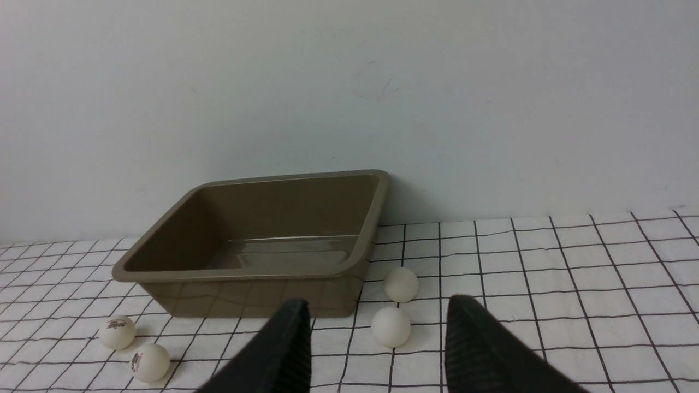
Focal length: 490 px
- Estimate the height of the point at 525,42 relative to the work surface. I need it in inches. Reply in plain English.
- Its height is 9 in.
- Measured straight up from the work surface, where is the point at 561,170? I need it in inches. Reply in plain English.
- Its height is 3 in.
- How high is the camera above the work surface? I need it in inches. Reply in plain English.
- It's 15 in up.
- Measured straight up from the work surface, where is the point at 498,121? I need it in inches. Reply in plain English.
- It's 6 in up.
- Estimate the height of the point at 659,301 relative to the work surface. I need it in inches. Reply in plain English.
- It's 0 in up.
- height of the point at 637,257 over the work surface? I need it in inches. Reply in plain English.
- It's 0 in up.
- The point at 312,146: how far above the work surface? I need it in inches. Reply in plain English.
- It's 5 in up.
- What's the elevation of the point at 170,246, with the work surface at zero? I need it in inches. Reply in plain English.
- Its height is 2 in.
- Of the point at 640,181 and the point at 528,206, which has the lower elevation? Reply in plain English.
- It's the point at 528,206.
